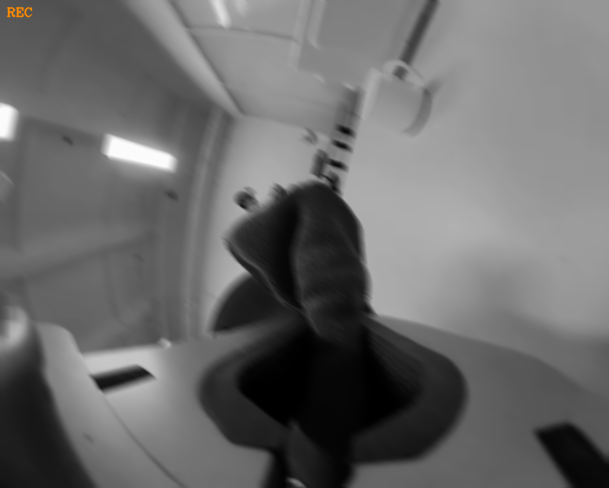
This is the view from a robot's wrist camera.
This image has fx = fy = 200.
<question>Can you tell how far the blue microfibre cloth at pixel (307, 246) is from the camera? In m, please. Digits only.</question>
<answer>0.10</answer>
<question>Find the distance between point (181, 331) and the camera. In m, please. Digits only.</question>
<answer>3.94</answer>
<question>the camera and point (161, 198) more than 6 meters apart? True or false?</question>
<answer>False</answer>
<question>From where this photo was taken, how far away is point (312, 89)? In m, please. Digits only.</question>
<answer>1.96</answer>
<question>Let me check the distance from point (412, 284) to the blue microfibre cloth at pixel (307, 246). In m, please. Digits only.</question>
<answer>0.19</answer>
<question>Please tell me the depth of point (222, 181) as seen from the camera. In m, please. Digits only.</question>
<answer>3.73</answer>
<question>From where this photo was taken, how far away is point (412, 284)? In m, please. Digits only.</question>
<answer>0.23</answer>
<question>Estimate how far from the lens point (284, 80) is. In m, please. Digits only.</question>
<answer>1.90</answer>
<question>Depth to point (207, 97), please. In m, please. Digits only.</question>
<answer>2.72</answer>
